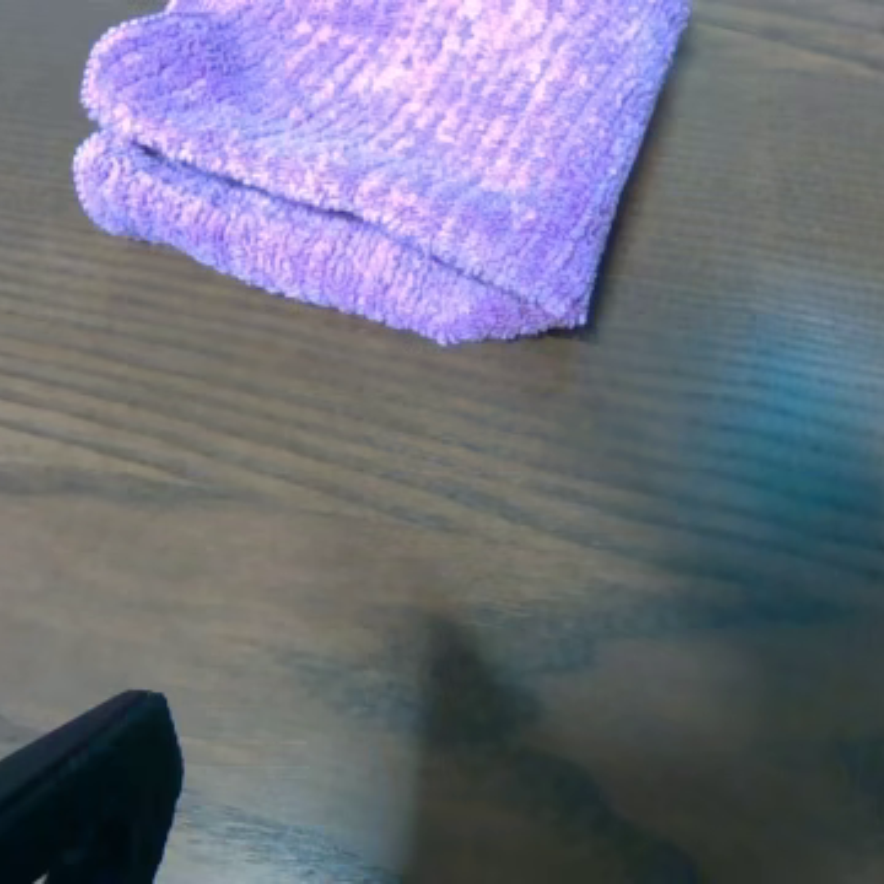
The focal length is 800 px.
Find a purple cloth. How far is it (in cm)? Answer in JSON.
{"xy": [369, 148], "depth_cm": 21.5}
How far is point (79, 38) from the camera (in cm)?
28.9
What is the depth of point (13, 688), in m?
0.180
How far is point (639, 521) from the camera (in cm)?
19.1
